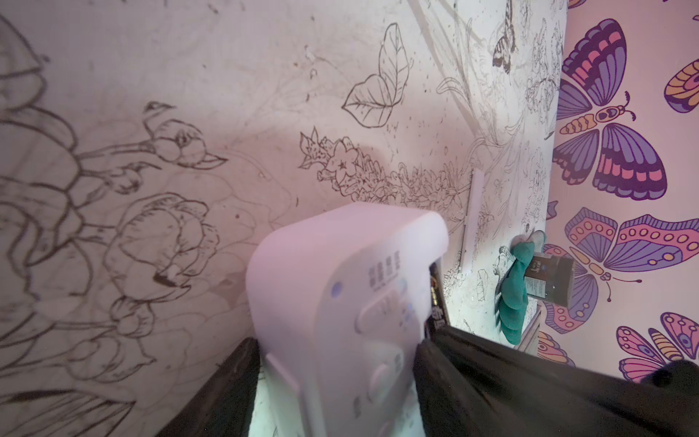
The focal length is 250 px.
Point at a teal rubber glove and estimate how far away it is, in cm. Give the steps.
Position in the image: (516, 299)
Edges: (505, 338), (524, 242)
Size in the image = sqrt((524 - 505)^2 + (338 - 242)^2) = 98 px
Real size: about 13.0 cm
Distance from the camera = focal length * real size / size in the image = 250 * 13.0 / 98 = 33.2 cm
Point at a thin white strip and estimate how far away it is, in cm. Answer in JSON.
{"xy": [472, 212], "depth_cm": 24.3}
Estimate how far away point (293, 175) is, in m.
0.107
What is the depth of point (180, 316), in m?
0.083
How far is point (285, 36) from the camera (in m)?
0.099
